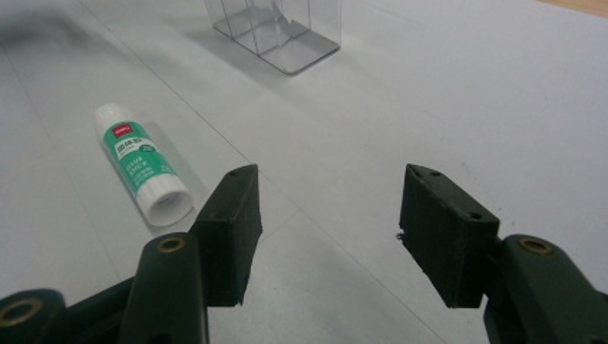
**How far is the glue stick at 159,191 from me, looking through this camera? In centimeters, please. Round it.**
16 cm.

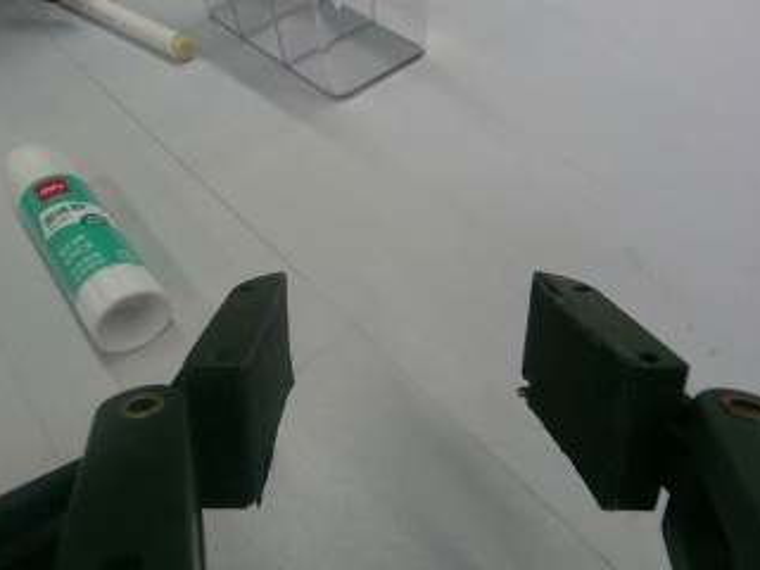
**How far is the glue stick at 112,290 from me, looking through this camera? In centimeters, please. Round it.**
15 cm.

